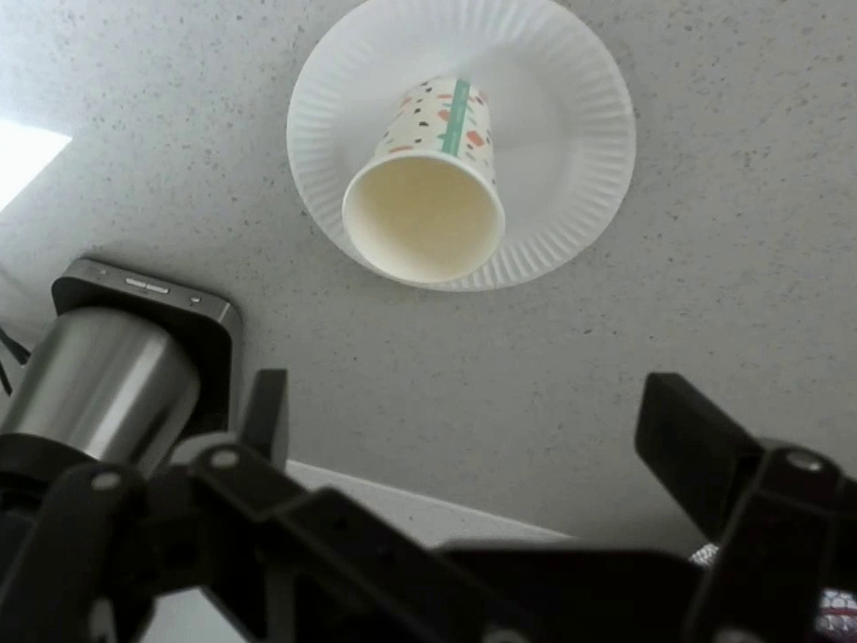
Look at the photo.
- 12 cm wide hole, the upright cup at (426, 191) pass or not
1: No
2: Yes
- 2
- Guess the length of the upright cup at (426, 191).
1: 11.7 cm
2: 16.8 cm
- 1
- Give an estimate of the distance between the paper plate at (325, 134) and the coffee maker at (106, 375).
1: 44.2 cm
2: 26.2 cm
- 2
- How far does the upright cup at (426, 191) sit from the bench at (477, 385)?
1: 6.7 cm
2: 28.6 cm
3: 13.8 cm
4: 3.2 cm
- 2
